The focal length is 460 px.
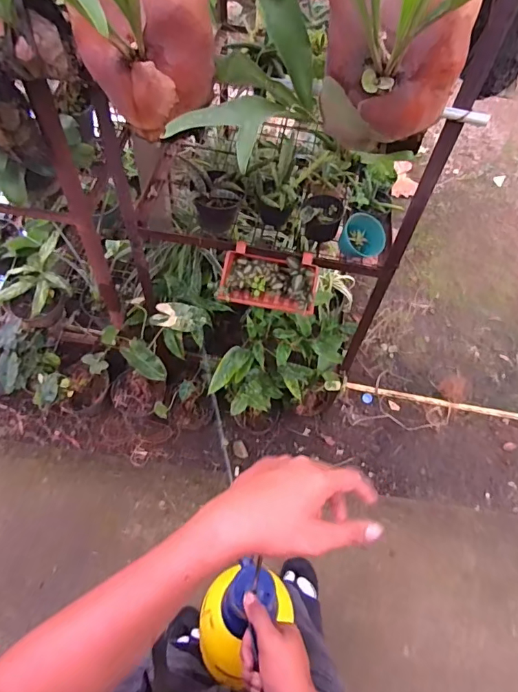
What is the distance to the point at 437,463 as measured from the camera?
1.58 m

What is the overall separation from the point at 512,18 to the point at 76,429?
1.55m

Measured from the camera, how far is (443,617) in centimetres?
138.5

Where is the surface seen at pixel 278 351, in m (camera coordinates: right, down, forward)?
(0.058, 0.011, 1.351)

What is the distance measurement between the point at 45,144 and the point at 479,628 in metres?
1.64

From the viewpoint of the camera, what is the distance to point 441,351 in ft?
5.78

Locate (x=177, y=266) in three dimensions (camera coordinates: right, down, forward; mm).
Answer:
(-248, -249, 1384)

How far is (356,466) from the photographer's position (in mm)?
1567

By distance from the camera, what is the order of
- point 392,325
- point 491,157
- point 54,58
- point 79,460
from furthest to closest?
point 491,157 → point 392,325 → point 79,460 → point 54,58

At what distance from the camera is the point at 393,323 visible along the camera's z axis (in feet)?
5.92

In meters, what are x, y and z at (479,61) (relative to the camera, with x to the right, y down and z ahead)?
(0.302, -0.388, 0.579)

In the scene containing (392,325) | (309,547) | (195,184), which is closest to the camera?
(309,547)

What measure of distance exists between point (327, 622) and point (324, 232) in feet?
3.61

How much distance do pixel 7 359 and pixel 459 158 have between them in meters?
2.34

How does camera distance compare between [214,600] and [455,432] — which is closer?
[214,600]

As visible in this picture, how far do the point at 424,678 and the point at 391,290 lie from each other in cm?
125.4

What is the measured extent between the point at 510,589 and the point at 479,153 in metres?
2.06

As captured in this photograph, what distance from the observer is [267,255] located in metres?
1.02

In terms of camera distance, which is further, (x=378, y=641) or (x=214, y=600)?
(x=378, y=641)

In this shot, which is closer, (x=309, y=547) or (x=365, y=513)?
(x=309, y=547)

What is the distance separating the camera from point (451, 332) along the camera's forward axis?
70.92 inches

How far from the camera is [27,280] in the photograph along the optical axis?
4.555 ft

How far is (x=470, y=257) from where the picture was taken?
1972 millimetres
